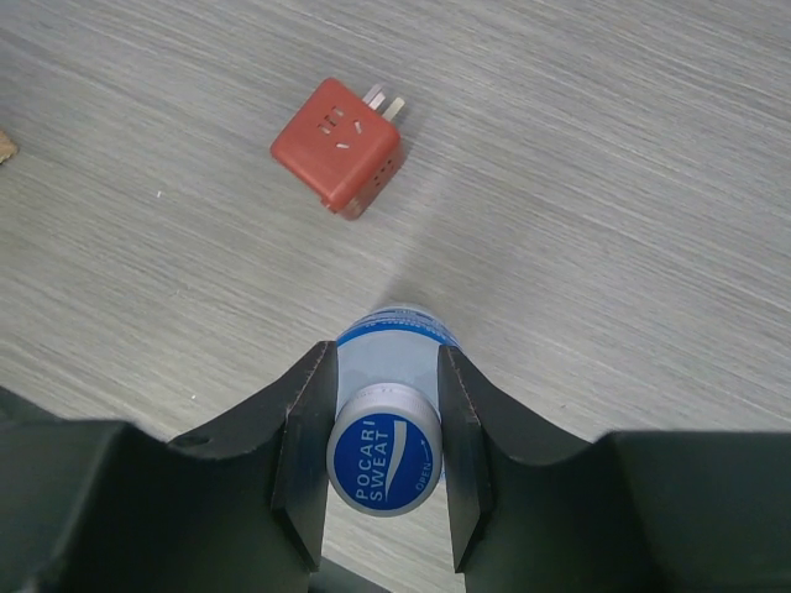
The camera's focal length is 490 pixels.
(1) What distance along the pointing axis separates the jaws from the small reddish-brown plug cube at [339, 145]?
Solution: 15.8 centimetres
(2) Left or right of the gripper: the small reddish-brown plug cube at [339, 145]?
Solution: Left
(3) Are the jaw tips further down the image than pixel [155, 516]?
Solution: No
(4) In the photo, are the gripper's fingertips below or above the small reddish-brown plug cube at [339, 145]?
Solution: Below
